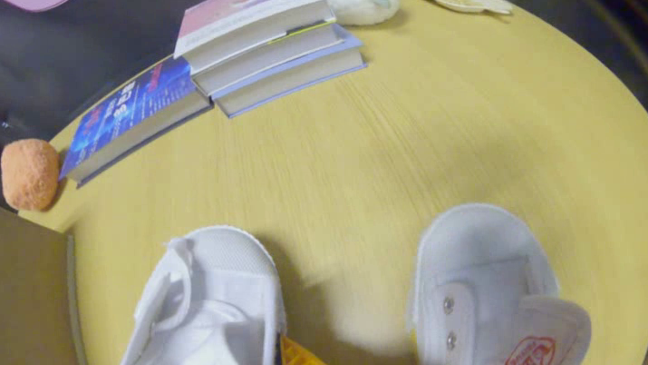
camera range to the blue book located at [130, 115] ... 32.3 centimeters.
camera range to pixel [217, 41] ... 25.1 centimeters.
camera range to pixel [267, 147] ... 27.1 centimeters.
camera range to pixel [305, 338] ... 16.8 centimeters.
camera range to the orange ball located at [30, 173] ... 30.4 centimeters.
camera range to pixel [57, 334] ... 16.8 centimeters.
